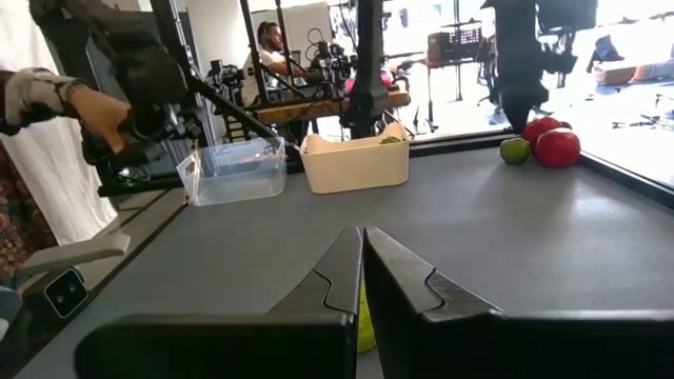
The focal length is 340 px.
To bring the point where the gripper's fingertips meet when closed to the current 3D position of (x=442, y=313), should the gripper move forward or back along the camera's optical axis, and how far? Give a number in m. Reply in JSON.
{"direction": "back", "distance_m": 0.052}

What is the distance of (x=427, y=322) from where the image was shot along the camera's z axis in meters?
0.056

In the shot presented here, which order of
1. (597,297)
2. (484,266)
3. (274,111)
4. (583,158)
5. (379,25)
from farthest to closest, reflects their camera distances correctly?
(274,111)
(379,25)
(583,158)
(484,266)
(597,297)

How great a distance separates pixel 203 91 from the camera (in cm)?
78.6

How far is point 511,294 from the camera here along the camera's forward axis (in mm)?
330

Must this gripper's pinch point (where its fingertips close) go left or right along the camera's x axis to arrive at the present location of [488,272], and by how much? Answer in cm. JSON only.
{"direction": "right", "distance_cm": 15.0}

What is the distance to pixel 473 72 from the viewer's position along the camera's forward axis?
288.6 cm

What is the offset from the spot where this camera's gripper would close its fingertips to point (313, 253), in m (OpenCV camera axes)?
(-0.045, 0.066, 0.346)

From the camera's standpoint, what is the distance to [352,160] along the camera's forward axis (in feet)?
1.933

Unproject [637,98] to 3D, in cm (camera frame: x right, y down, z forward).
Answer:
(264.7, -81.5, 298.7)

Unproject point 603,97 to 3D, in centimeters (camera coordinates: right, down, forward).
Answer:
(252.0, -88.5, 320.5)

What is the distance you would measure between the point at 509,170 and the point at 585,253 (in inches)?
9.86

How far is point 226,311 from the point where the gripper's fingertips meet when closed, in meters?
0.319

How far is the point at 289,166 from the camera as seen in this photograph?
2.495ft

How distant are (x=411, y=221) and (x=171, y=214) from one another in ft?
1.471

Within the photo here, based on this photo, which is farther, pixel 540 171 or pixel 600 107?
pixel 600 107

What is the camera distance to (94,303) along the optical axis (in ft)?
1.397

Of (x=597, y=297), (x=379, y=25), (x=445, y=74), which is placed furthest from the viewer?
(x=445, y=74)

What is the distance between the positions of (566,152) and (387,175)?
0.961 feet

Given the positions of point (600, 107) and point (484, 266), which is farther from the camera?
point (600, 107)

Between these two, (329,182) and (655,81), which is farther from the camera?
(655,81)

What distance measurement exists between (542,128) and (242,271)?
54.9 centimetres

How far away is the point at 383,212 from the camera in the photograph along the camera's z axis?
53.0cm

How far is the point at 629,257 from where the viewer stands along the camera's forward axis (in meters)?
0.348

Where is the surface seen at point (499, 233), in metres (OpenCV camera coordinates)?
(0.202, 0.054, 0.427)

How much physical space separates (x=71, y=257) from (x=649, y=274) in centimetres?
65.1

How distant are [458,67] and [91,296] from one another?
302.4cm
